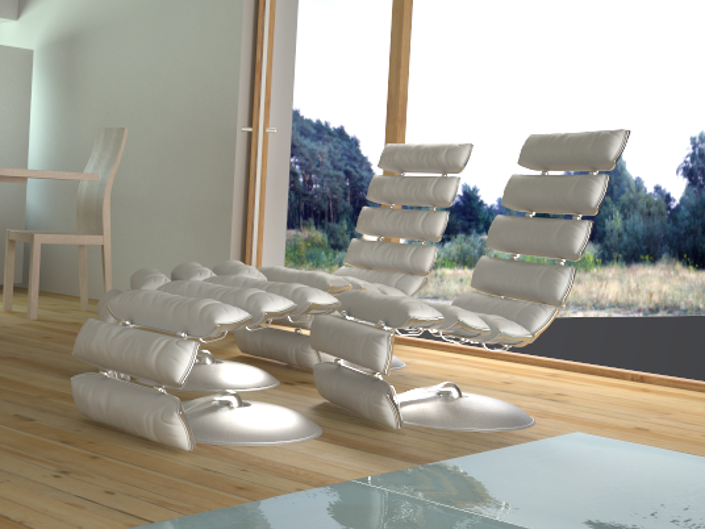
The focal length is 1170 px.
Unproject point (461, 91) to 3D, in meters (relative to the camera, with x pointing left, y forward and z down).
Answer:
(-0.51, 5.56, -0.82)

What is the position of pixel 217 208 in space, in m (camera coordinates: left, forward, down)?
(0.75, 6.43, -0.31)

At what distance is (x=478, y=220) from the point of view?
18.1 feet

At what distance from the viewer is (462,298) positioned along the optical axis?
4.13 meters

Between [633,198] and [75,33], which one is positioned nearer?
[633,198]

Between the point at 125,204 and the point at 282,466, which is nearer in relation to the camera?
the point at 282,466

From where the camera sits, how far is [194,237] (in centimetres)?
656

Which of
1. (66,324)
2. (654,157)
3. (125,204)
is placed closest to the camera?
(654,157)

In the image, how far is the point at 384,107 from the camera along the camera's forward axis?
2243 cm

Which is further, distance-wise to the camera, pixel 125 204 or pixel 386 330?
pixel 125 204

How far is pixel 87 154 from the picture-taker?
7198 mm

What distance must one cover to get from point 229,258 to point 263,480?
3601 millimetres

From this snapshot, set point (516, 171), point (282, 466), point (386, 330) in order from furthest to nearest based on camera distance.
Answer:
point (516, 171) > point (386, 330) > point (282, 466)

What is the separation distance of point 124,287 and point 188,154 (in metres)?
0.96

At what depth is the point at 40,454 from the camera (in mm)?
2958

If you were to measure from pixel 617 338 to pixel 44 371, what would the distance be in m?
2.40

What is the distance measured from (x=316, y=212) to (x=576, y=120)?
16622 mm

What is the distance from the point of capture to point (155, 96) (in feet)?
22.2

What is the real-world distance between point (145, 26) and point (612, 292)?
10.9ft

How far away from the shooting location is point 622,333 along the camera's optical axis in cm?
504

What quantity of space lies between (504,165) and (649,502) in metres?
2.72

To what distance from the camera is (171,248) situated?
21.9 ft

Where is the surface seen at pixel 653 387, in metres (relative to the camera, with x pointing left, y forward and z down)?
(-1.22, 4.83, 0.50)
